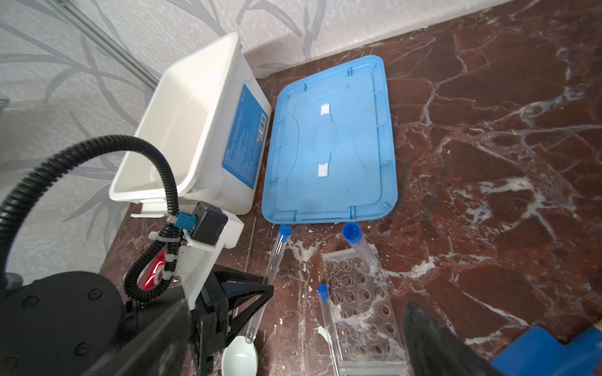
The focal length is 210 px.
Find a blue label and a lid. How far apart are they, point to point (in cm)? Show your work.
Blue label: at (247, 133), depth ≈ 43.8 cm
Lid: at (331, 175), depth ≈ 39.1 cm
Gap in the image plane ≈ 18.4 cm
Depth gap = 43.8 - 39.1 = 4.7 cm
Straight-line distance = sqrt(gap in the image plane^2 + depth gap^2) = sqrt(18.4^2 + 4.7^2) = 19.0 cm
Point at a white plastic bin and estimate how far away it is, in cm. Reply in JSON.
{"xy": [220, 114], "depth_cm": 36.4}
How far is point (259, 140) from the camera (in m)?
0.477
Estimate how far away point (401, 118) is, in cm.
37.7
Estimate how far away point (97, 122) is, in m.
0.676
